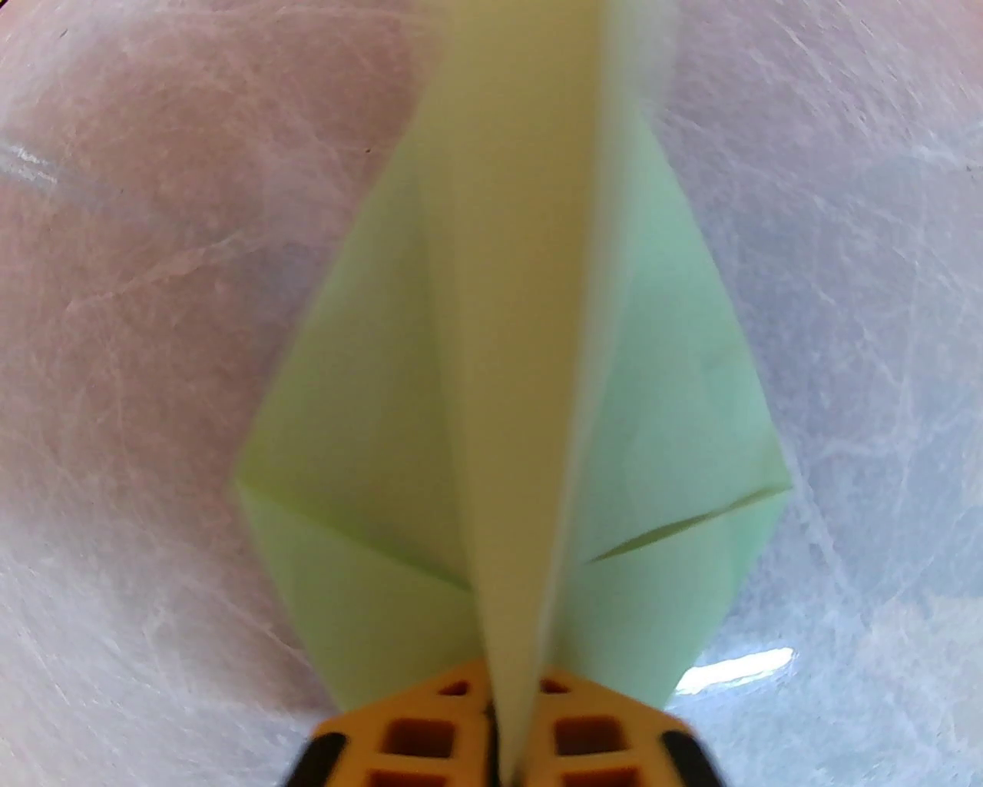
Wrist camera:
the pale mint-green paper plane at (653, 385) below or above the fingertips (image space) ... above
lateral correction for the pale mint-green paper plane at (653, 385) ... right
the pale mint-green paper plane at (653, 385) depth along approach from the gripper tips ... 2.2 cm
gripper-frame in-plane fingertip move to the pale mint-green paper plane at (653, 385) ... 3.7 cm right / 4.5 cm up
